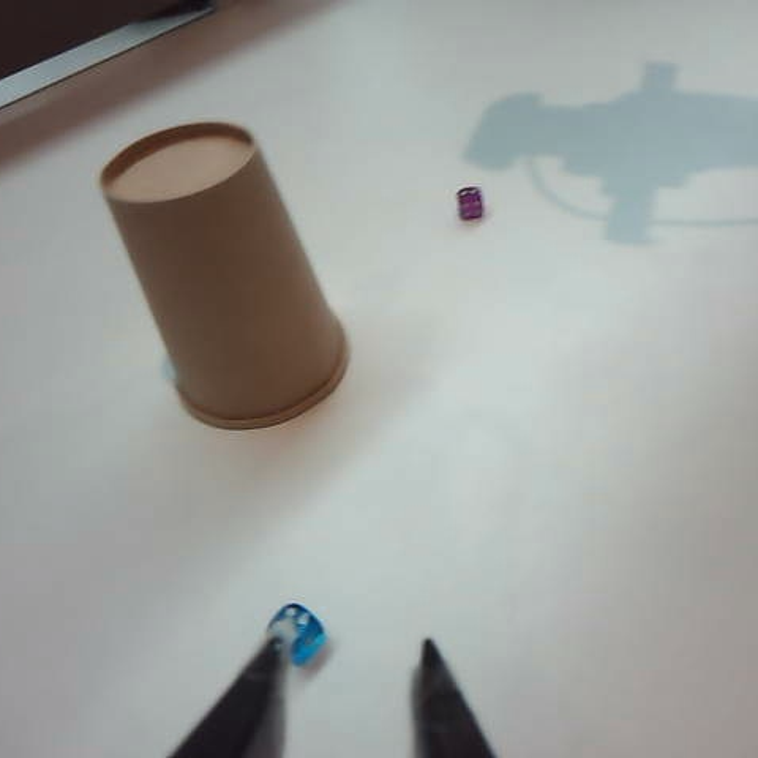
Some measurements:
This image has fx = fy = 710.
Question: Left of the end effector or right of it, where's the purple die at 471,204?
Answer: right

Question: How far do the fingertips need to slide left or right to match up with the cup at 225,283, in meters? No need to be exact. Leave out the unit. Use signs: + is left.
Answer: 0.06

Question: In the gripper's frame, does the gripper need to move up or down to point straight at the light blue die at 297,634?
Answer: down

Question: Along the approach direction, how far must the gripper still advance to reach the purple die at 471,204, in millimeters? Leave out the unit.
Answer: 283

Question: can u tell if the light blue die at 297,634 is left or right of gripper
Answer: left

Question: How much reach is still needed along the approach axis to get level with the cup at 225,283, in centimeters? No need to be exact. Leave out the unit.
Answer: 16

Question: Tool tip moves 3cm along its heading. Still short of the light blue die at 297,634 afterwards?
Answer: Yes.

